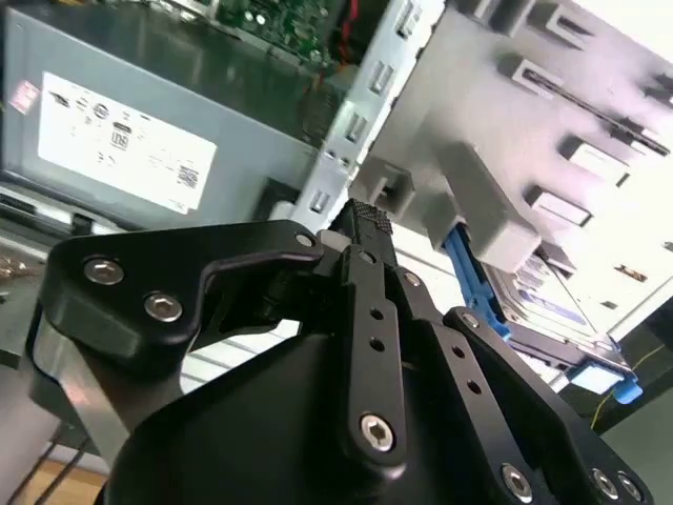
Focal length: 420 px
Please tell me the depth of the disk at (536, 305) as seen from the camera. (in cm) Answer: 27.7 centimeters
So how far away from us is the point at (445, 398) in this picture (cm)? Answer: 8.2 centimeters
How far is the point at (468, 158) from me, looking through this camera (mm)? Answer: 323 millimeters
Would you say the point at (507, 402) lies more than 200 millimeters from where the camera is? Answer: no
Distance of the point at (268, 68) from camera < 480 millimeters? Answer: yes
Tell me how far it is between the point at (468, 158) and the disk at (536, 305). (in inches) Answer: 4.8 inches
